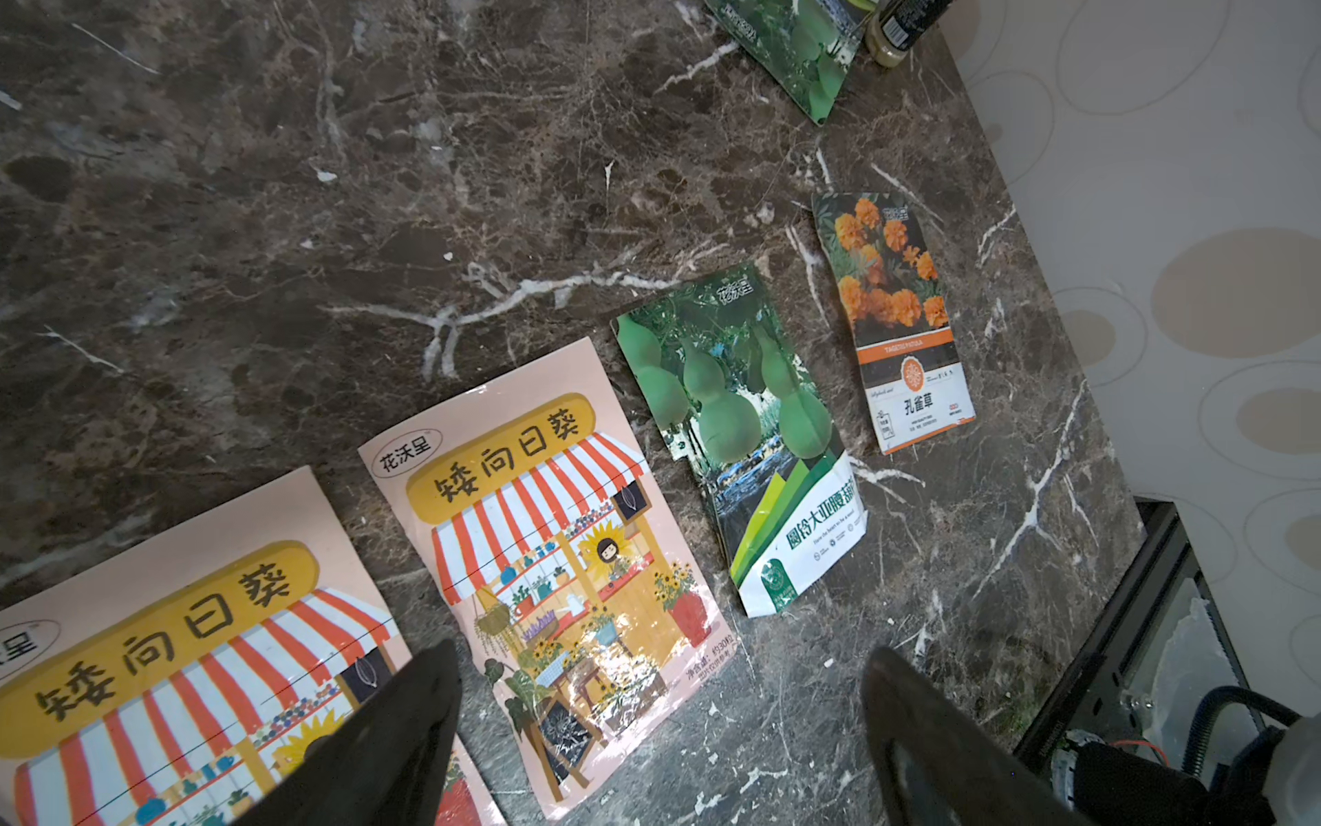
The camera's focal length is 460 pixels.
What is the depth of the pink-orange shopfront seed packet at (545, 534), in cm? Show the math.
Actual span ≈ 17.2 cm
Edges: (471, 390), (648, 733)
Span in the image = √((648 - 471)² + (733 - 390)²) = 386 px
Distance from the camera = focal length · actual span / span in the image = 460 · 17.2 / 386 = 20.5 cm
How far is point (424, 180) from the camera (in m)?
0.220
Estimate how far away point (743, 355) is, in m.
0.274
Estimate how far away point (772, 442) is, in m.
0.270
